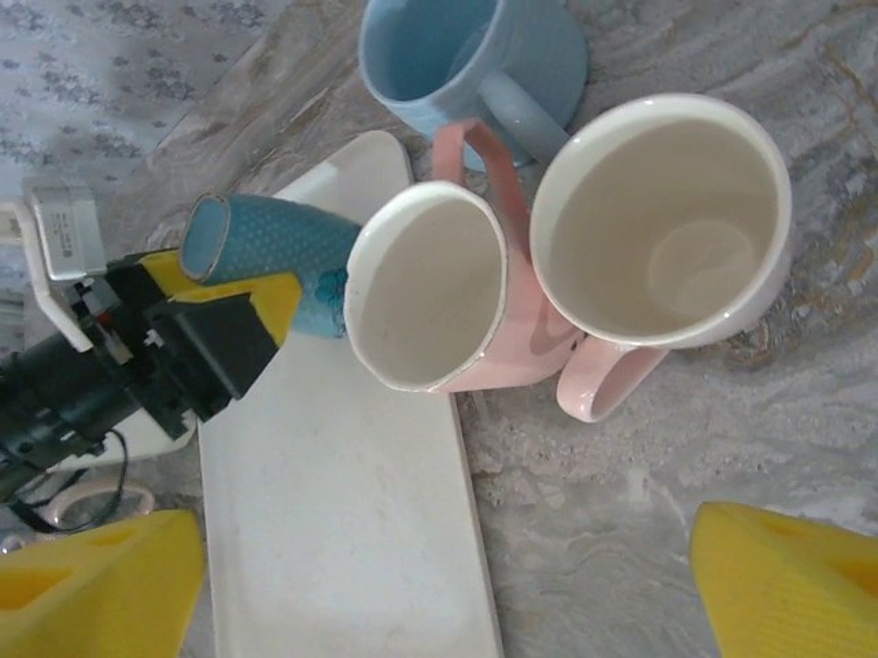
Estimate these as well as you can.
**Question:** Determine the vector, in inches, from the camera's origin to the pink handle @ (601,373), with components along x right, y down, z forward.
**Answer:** (2.2, 0.6, 7.5)

